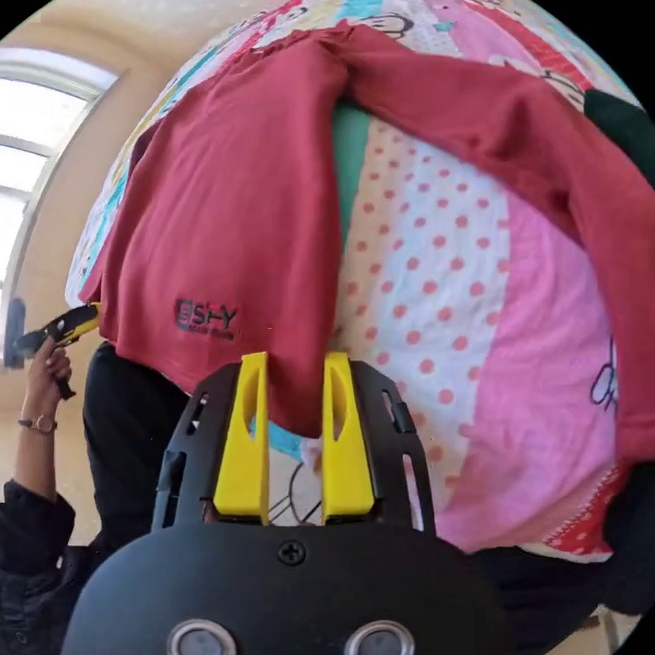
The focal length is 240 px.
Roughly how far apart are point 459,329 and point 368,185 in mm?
119

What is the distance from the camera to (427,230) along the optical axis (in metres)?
0.143

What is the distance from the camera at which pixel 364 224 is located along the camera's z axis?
160 millimetres

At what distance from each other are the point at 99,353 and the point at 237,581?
0.429 metres

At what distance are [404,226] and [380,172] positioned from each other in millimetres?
55

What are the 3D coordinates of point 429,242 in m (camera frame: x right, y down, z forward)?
(0.062, -0.053, 0.141)

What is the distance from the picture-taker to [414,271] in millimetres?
142

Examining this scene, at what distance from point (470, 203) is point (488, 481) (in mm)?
160

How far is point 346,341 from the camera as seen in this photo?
0.500 feet

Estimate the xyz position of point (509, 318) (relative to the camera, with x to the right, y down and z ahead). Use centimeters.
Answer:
(9.6, -0.8, 11.1)

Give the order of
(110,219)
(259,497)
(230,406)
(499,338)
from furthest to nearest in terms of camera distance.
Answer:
(110,219), (499,338), (230,406), (259,497)

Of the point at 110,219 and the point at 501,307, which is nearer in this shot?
the point at 501,307

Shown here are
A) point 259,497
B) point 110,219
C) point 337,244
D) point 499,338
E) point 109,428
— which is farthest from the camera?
point 110,219

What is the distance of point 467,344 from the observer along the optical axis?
118mm

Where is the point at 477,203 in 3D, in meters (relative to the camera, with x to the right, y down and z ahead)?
(0.095, -0.080, 0.130)

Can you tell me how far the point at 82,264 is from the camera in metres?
0.473

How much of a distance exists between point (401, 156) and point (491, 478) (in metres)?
0.219

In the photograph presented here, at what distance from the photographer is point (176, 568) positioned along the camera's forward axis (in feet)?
0.090

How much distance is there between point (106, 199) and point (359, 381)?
0.879 m

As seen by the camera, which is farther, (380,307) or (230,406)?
(380,307)

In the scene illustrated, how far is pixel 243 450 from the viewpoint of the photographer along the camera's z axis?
0.066 m

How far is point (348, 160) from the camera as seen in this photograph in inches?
6.95

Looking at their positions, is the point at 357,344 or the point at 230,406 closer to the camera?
the point at 230,406
